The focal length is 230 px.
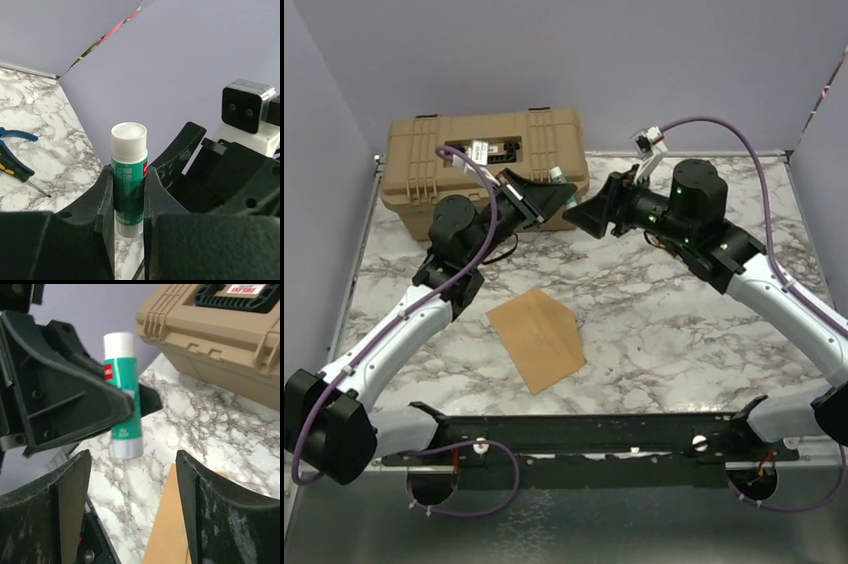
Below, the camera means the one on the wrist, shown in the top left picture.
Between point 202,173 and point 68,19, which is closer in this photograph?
point 202,173

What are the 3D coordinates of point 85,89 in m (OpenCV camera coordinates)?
(-0.210, -0.196, 0.883)

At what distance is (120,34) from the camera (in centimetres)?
81.4

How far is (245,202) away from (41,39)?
2.360ft

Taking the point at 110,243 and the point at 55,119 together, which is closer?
the point at 110,243

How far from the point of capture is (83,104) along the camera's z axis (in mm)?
891

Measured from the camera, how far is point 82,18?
693 millimetres

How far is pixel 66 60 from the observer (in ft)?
2.778

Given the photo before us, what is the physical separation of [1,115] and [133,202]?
1.833 ft

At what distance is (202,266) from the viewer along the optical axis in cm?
2.9

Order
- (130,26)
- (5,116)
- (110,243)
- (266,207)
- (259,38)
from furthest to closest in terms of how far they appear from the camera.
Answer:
(130,26)
(259,38)
(5,116)
(266,207)
(110,243)

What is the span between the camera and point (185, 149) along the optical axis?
0.702ft

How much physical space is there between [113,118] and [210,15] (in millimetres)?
467

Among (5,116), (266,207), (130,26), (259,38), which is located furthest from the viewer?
(130,26)

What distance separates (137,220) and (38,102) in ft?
2.203

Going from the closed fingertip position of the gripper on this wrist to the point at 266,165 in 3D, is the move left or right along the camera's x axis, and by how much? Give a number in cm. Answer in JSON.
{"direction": "right", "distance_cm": 10.4}

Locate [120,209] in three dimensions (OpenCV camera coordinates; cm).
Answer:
(-1.1, 3.9, 12.9)

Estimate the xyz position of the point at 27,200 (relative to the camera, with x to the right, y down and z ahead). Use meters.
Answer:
(-0.249, 0.134, 0.502)

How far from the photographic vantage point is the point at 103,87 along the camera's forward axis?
0.856m

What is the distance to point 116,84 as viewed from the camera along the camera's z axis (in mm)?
835

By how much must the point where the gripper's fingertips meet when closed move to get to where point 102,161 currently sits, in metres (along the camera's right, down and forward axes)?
(-0.134, 0.062, 0.715)

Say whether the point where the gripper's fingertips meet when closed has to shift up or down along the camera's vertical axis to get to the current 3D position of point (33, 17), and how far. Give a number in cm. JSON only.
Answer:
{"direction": "up", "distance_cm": 33.8}

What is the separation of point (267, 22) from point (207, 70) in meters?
0.205

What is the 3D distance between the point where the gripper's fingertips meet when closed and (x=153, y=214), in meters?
0.076

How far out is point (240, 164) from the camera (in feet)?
0.648

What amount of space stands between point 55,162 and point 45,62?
368 millimetres

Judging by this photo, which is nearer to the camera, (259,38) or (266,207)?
(266,207)
